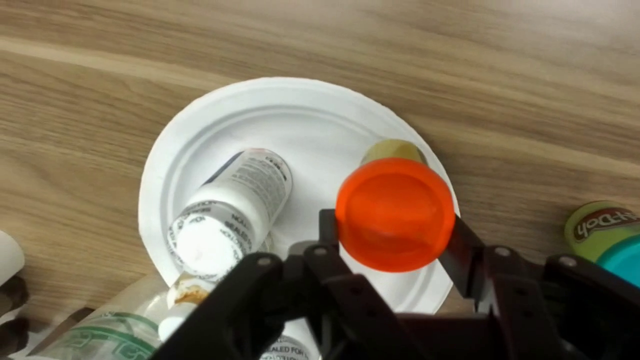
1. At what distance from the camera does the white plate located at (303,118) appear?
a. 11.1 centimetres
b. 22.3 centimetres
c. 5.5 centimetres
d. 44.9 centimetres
b
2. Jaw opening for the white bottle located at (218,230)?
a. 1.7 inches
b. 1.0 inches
a
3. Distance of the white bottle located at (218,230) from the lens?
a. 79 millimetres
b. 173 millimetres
b
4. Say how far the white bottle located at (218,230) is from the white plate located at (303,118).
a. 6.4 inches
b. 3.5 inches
b
